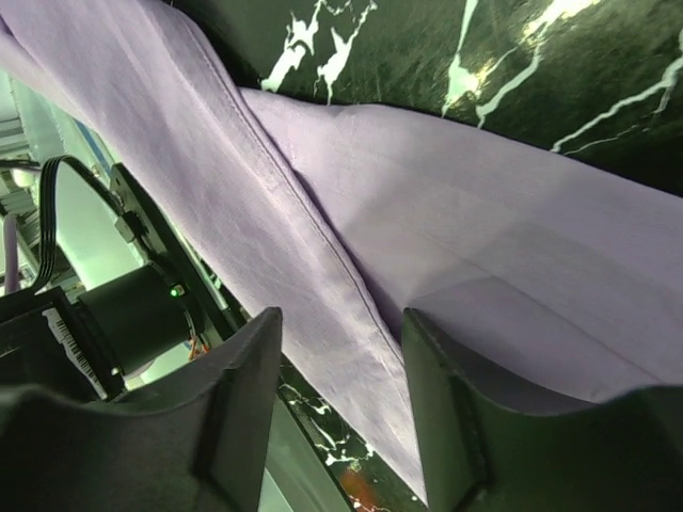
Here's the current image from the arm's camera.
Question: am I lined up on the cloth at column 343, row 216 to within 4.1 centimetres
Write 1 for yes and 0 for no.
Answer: 1

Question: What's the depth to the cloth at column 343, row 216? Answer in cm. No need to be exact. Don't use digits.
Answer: Fifteen centimetres

